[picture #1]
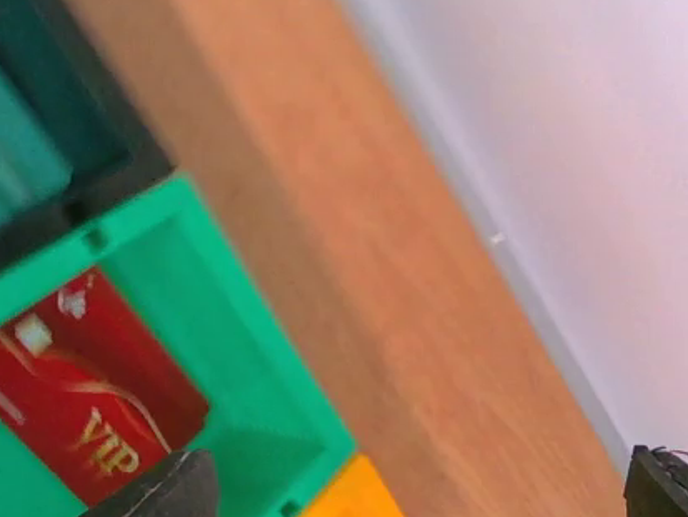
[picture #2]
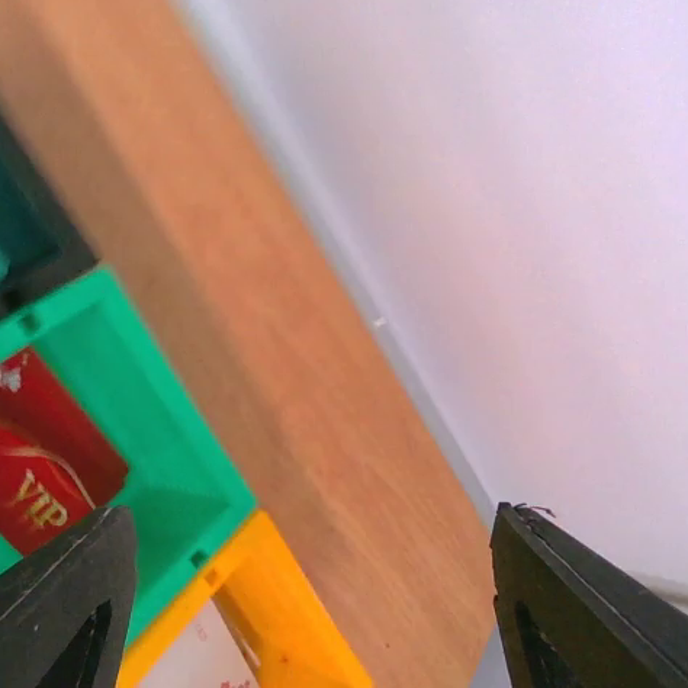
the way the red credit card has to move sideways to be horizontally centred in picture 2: right.
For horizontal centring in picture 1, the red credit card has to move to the right.
